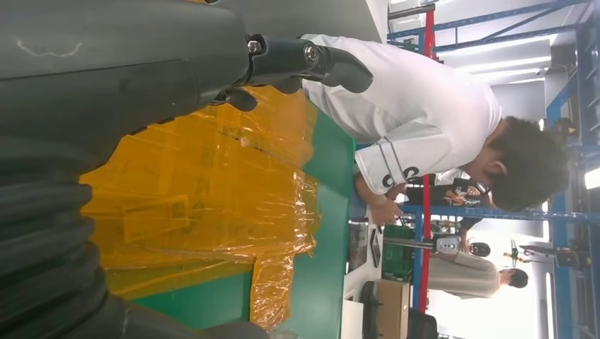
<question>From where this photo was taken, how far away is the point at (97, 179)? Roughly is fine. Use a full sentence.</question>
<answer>The distance from the camera to the point at (97, 179) is 10 in.</answer>
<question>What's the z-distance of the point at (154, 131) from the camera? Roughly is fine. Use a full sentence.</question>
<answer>The point at (154, 131) lies at roughly 11 in from the camera.</answer>
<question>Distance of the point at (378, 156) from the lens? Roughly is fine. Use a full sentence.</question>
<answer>The range from the camera to the point at (378, 156) is 31 in.</answer>
